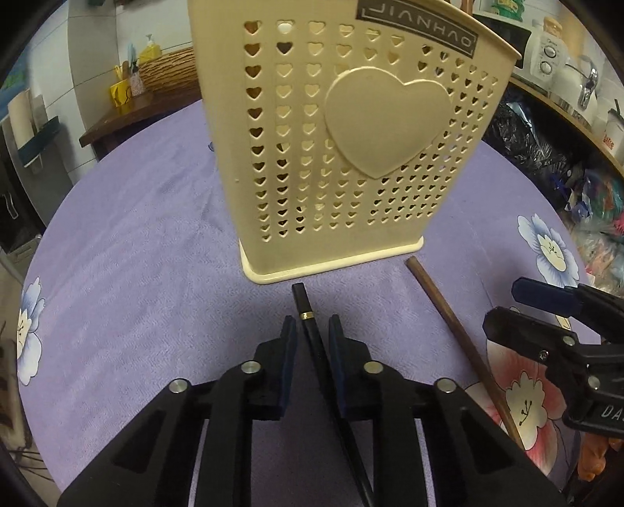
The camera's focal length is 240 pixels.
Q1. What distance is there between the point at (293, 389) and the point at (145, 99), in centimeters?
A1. Roughly 89.7 cm.

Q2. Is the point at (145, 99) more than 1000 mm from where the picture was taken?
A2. No.

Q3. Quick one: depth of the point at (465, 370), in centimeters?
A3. About 11.6 cm from the camera.

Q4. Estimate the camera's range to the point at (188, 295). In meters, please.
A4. Estimated at 0.134 m.

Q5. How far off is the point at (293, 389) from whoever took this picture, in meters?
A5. Roughly 0.109 m from the viewpoint.

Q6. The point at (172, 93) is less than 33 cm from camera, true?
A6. No.

